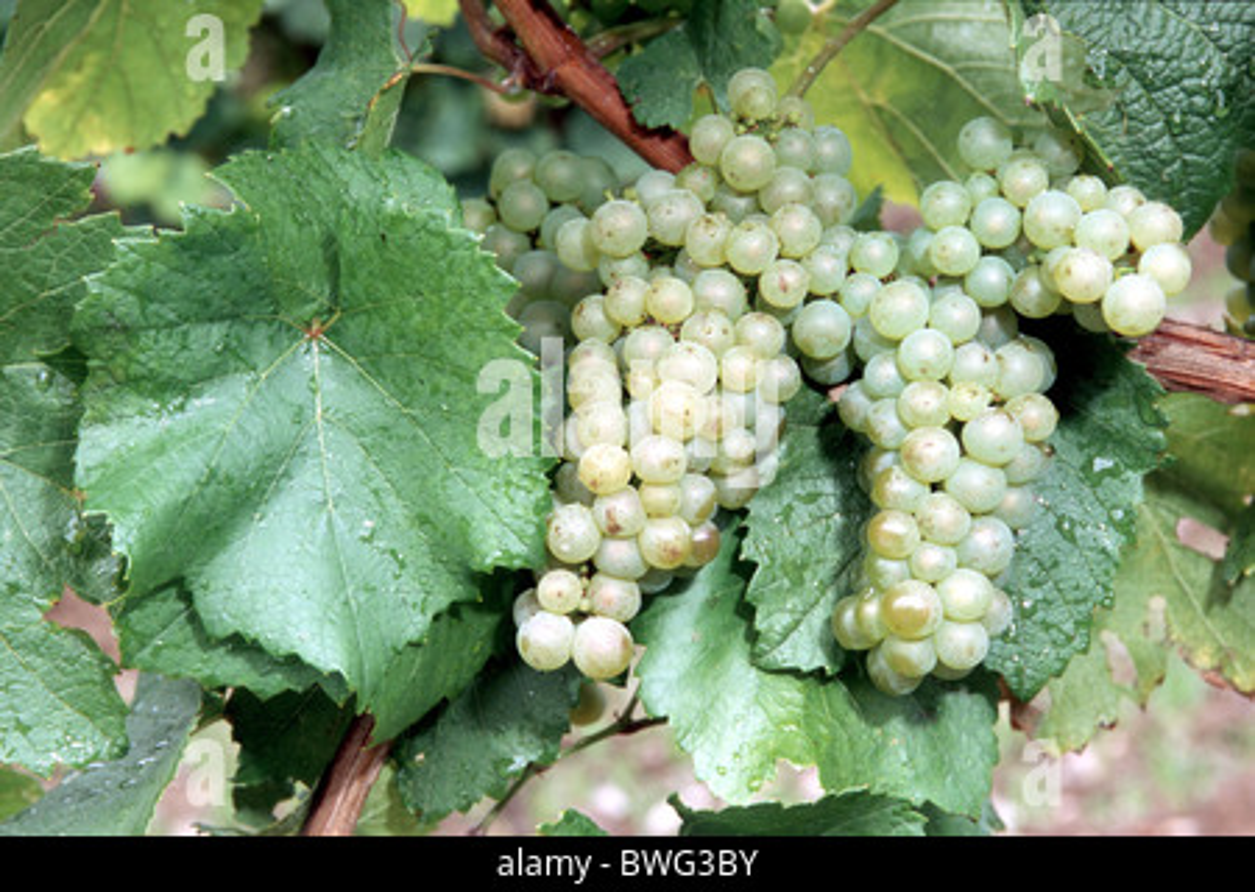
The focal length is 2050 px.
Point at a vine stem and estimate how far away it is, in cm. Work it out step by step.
Pixel: (564, 754)
Edge pixels: (469, 832), (665, 720)
Size in pixels = √((665 − 469)² + (832 − 720)²) = 226 px
Physical size ≈ 6.3 cm
Distance = focal length × physical size / size in pixels = 2050 × 6.3 / 226 = 57.1 cm
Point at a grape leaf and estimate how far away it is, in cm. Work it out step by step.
Pixel: (310, 413)
Edge pixels: (271, 157), (361, 703)
Size in pixels = √((361 − 271)² + (703 − 157)²) = 553 px
Physical size ≈ 12.2 cm
Distance = focal length × physical size / size in pixels = 2050 × 12.2 / 553 = 45.2 cm
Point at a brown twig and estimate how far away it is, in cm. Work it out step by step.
Pixel: (347, 781)
Edge pixels: (322, 834), (372, 717)
Size in pixels = √((372 − 322)² + (834 − 717)²) = 127 px
Physical size ≈ 3.2 cm
Distance = focal length × physical size / size in pixels = 2050 × 3.2 / 127 = 51.7 cm
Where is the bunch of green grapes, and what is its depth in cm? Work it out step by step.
Pixel: (667, 349)
Edge pixels: (578, 667), (757, 71)
Size in pixels = √((757 − 578)² + (667 − 71)²) = 622 px
Physical size ≈ 14.4 cm
Distance = focal length × physical size / size in pixels = 2050 × 14.4 / 622 = 47.5 cm
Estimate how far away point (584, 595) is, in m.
0.463
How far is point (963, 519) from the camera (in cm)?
45.6
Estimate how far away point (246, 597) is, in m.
0.451
